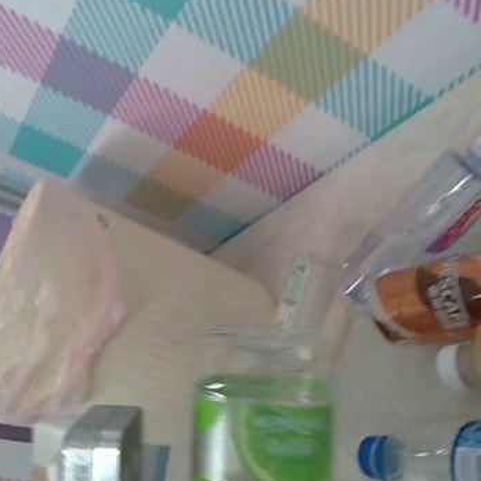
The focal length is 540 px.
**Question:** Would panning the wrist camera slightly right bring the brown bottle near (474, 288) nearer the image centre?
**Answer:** Yes

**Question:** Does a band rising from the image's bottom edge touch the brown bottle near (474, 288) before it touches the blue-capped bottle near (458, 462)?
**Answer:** No

